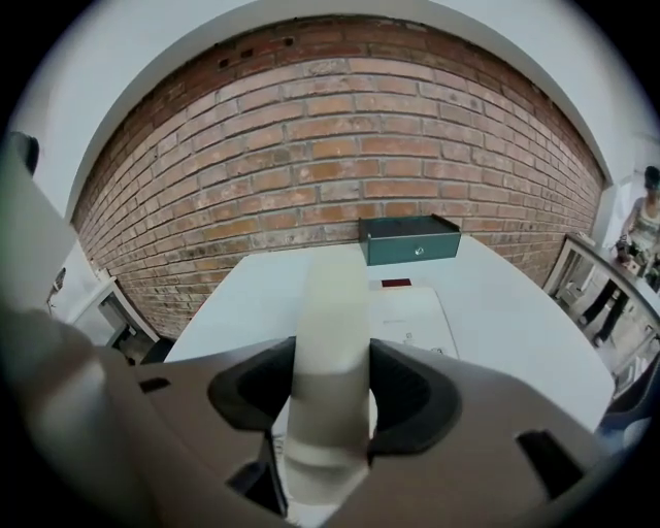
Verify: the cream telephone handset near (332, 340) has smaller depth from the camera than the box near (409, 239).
Yes
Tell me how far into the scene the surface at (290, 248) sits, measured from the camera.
19.8 inches
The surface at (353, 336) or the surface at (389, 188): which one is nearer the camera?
The surface at (353, 336)
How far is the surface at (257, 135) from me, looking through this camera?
12.9 inches
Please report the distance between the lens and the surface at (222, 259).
20.5 inches
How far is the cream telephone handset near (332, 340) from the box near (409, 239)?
12.4 inches
